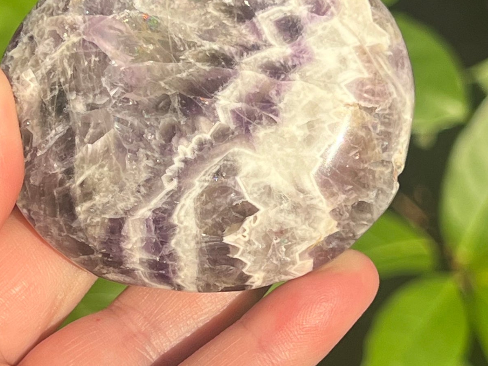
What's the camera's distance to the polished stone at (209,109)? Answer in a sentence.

Seen from the camera, the polished stone at (209,109) lies at a depth of 8.2 in.

